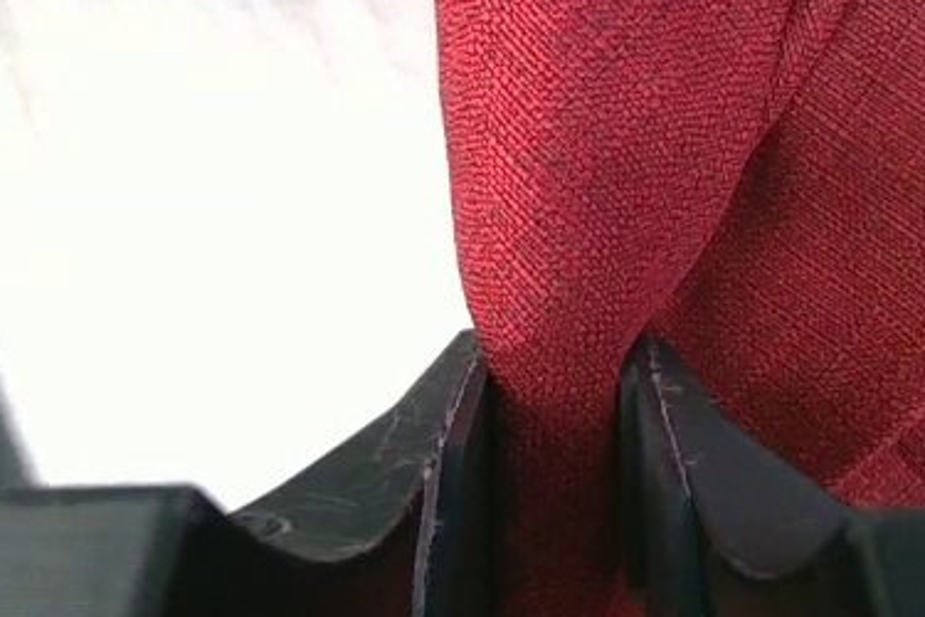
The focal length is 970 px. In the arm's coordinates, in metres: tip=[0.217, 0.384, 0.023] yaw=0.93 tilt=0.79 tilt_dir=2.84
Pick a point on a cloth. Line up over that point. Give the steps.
Cloth: at (908, 8)
Going straight down, the gripper lands at: (576, 357)
Gap right in the picture ≈ 0.047 m
Gap up in the picture ≈ 0.052 m
Picture right, in the arm's axes = (cos(yaw), sin(yaw)) = (cos(0.93), sin(0.93)) = (0.598, 0.802)
Picture up, in the arm's axes = (-sin(yaw), cos(yaw)) = (-0.802, 0.598)
Move = gap right × picture right + gap up × picture up = 0.047 × (0.598, 0.802) + 0.052 × (-0.802, 0.598) = (-0.014, 0.069) m
Goal = tip + move = (0.217, 0.384) + (-0.014, 0.069) = (0.203, 0.453) m
Distance to move = √((-0.014)² + 0.069²) = 0.070 m
Already lined up (within 0.02 m)? 0.070 ≥ 0.02, so no
